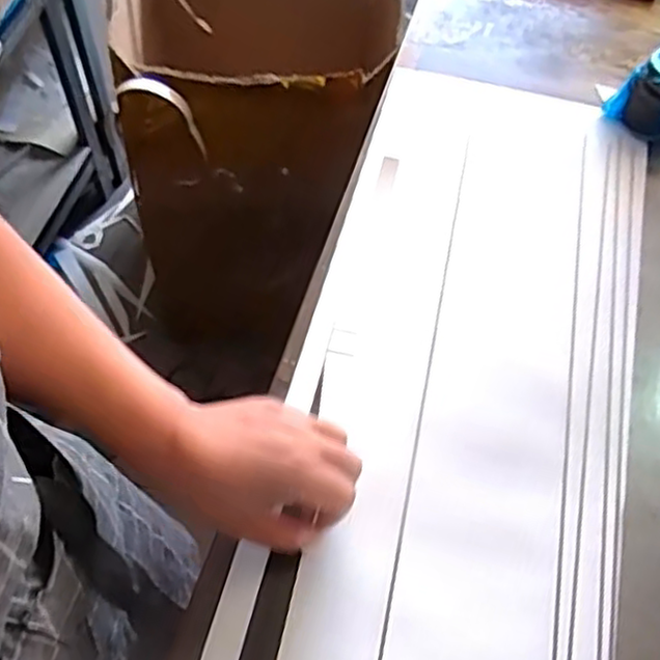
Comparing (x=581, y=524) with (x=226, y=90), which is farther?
(x=226, y=90)

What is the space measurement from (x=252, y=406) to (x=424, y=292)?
0.194 m

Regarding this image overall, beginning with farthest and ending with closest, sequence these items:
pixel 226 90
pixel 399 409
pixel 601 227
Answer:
pixel 226 90 → pixel 601 227 → pixel 399 409

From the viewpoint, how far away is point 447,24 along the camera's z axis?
0.767 meters

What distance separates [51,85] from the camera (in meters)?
1.730

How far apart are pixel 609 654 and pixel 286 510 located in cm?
21.6

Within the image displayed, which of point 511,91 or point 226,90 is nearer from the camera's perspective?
point 511,91

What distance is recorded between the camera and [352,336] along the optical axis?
0.547 metres

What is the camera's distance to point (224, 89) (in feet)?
3.555

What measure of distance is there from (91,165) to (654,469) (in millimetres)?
1450

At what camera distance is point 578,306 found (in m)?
0.563

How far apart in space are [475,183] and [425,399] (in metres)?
0.223

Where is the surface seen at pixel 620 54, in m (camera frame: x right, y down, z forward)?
(0.276, -0.254, 0.749)

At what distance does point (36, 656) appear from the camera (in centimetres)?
33.8

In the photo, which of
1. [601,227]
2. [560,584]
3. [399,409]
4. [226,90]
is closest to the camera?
[560,584]

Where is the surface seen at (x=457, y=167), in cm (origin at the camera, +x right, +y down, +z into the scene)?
(11.1, -13.6, 66.9)

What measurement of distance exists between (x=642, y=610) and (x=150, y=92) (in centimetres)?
93.7

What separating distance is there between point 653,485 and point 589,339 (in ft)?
0.388

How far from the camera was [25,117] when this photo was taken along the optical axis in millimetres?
1705

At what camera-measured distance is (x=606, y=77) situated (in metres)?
0.735

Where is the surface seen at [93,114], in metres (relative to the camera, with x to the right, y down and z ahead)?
(-0.519, -0.456, 1.684)

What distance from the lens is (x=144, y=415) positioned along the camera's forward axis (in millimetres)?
401
